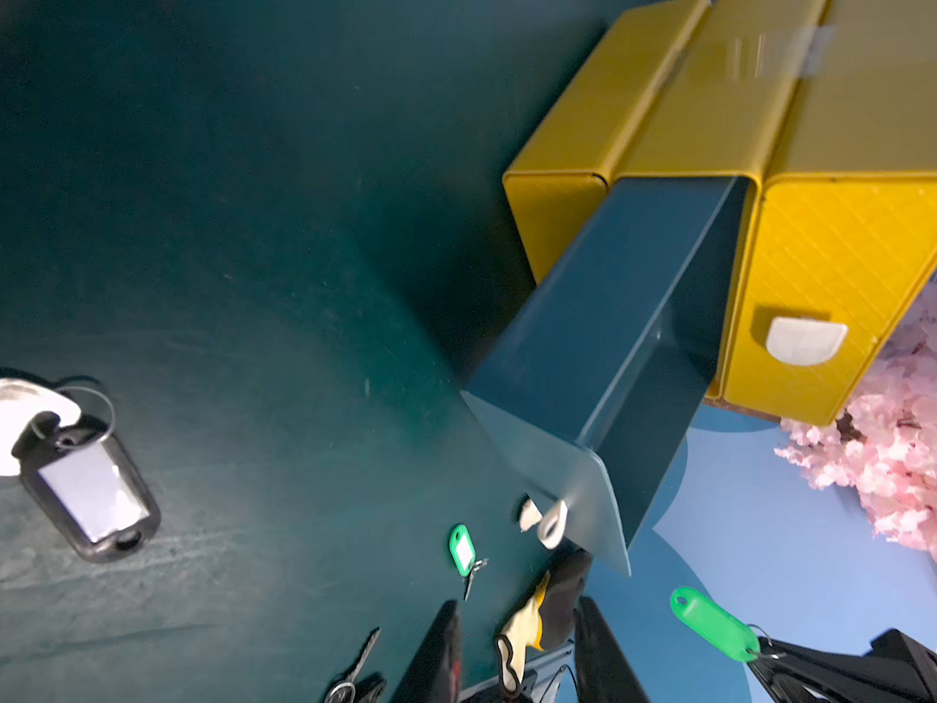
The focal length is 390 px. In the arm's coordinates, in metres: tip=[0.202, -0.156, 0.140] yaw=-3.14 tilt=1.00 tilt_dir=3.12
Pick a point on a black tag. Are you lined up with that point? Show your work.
Black tag: pixel (79, 477)
Where the gripper would land, going straight down: (247, 419)
Offset right in the image ~ -0.047 m
Offset up in the image ~ 0.007 m (measured in the arm's xy plane; from this camera angle, the point appears below the landing spot)
Image right, in the arm's axes = (cos(yaw), sin(yaw)) = (cos(-3.14), sin(-3.14)) = (-1.000, -0.002)
Image up, in the arm's axes = (-sin(yaw), cos(yaw)) = (0.002, -1.000)
Move = offset right * image right + offset up * image up = -0.047 * (-1.000, -0.002) + 0.007 * (0.002, -1.000) = (0.047, -0.007) m
Goal = tip + move = (0.202, -0.156) + (0.047, -0.007) = (0.249, -0.163) m
Distance to move = sqrt(0.047**2 + (-0.007)**2) = 0.048 m
Lined up (within 0.02 m)? 0.048 >= 0.02, so no
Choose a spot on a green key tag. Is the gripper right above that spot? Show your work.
Green key tag: pixel (462, 550)
Where the gripper would land, going straight down: (247, 419)
Offset right in the image ~ 0.106 m
Offset up in the image ~ -0.176 m
Image right, in the arm's axes = (cos(yaw), sin(yaw)) = (cos(-3.14), sin(-3.14)) = (-1.000, -0.002)
Image up, in the arm's axes = (-sin(yaw), cos(yaw)) = (0.002, -1.000)
Move = offset right * image right + offset up * image up = 0.106 * (-1.000, -0.002) + (-0.176) * (0.002, -1.000) = (-0.106, 0.176) m
Goal = tip + move = (0.202, -0.156) + (-0.106, 0.176) = (0.096, 0.020) m
Distance to move = sqrt((-0.106)**2 + 0.176**2) = 0.205 m
Lined up (within 0.02 m)? 0.205 >= 0.02, so no
